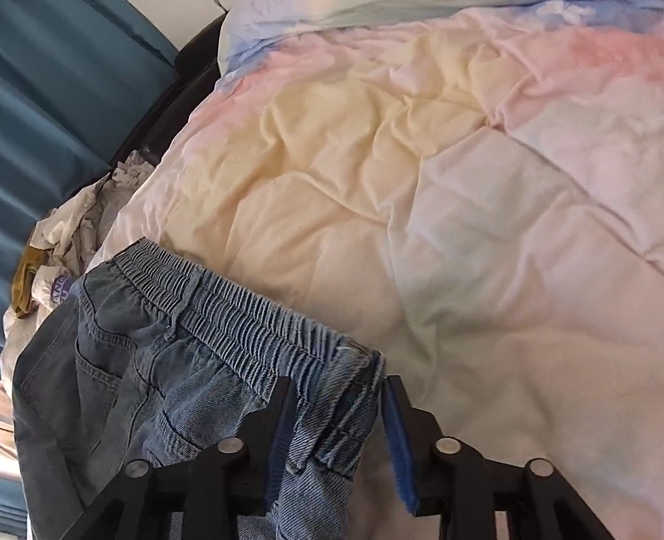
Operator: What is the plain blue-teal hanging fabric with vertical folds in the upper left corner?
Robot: A curtain
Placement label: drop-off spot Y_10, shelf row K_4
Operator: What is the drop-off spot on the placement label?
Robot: Y_10
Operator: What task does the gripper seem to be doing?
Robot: Handling clothing on a bed
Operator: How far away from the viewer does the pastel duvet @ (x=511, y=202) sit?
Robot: 163 mm
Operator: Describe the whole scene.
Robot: A black two-jawed gripper reaches over a bed covered in a wrinkled bedspread of soft pink, yellow and pale green. A pair of blue denim pants with a gathered waist lies at the lower left, between and beside the jaws. Behind it are a teal curtain, something black and some crumpled pale items.
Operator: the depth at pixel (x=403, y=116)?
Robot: 232 mm
